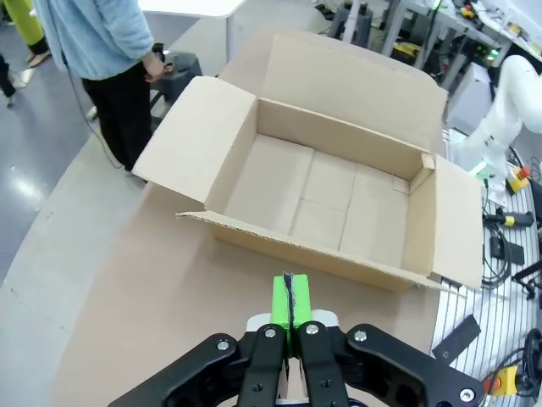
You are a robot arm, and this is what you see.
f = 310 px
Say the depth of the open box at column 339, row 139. 0.583 m
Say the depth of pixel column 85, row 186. 1.519 m
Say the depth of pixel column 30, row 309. 1.171 m
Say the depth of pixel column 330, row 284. 0.502 m
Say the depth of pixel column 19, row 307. 1.164 m
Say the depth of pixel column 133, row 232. 0.510 m
